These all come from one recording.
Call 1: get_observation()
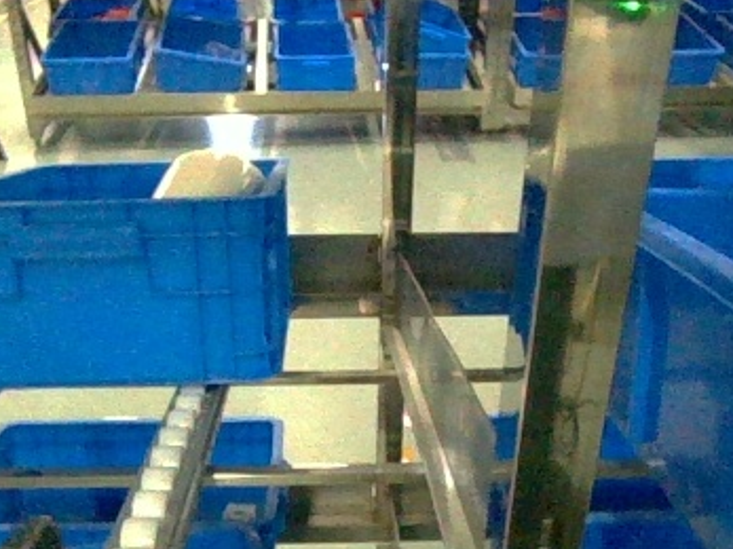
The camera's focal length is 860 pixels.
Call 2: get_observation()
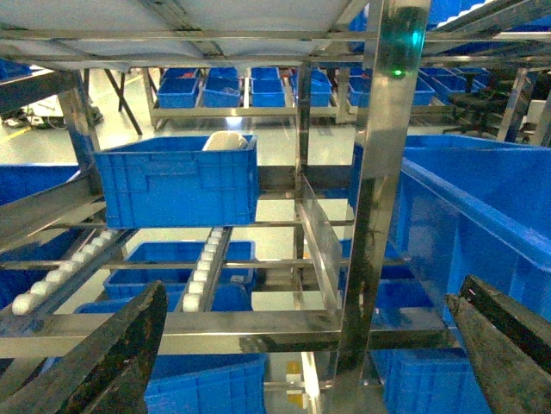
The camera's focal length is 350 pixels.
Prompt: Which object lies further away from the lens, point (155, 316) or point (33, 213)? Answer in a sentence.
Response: Point (33, 213) is more distant.

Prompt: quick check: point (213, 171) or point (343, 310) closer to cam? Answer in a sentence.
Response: Point (343, 310) is the nearer one.

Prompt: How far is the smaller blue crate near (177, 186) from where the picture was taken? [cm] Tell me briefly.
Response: 70.9 cm from the camera.

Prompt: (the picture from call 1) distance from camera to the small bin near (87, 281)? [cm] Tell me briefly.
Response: Somewhere near 70.8 cm.

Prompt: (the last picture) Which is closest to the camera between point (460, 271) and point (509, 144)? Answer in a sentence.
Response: Point (460, 271) is the nearer one.

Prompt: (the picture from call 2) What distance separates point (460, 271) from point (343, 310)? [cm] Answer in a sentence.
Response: It's about 14.1 cm.

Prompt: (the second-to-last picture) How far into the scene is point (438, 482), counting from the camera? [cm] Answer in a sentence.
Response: I'd estimate 67.4 cm.

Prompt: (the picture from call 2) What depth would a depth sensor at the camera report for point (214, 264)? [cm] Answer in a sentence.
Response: That's 62.5 cm.

